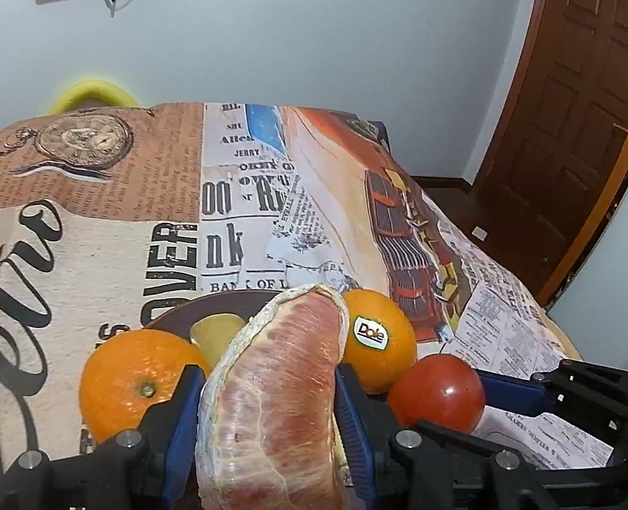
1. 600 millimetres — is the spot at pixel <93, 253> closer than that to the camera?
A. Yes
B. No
A. Yes
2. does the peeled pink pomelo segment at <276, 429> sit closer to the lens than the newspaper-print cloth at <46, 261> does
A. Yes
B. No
A. Yes
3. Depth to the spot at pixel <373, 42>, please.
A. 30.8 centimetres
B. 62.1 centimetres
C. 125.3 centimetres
C. 125.3 centimetres
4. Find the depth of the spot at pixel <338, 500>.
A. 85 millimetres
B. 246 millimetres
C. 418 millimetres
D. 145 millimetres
A. 85 millimetres
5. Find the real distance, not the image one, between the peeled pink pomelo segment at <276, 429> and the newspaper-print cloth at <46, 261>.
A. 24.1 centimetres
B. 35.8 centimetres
A. 24.1 centimetres
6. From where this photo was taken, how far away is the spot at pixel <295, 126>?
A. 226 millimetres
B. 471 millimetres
B. 471 millimetres
